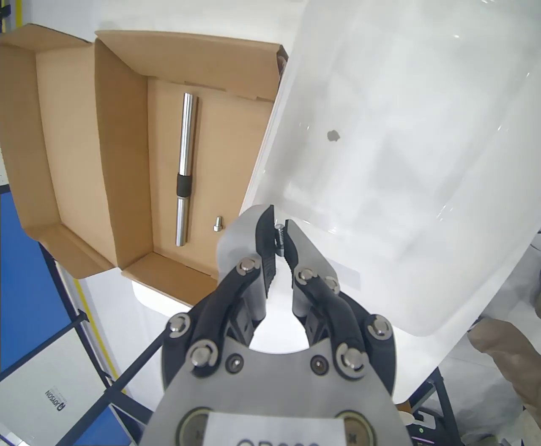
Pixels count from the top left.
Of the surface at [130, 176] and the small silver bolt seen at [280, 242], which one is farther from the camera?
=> The surface at [130, 176]
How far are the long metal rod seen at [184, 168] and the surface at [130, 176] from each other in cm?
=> 9.2 centimeters
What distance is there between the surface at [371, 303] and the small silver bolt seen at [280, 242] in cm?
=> 21.7 centimeters
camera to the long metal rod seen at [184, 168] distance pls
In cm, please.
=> 27.6 centimeters
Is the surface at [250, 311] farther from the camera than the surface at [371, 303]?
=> No
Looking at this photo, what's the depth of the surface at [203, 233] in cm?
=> 31.8 centimeters
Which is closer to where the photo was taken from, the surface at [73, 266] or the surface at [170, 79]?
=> The surface at [170, 79]
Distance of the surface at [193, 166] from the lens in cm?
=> 28.3 centimeters
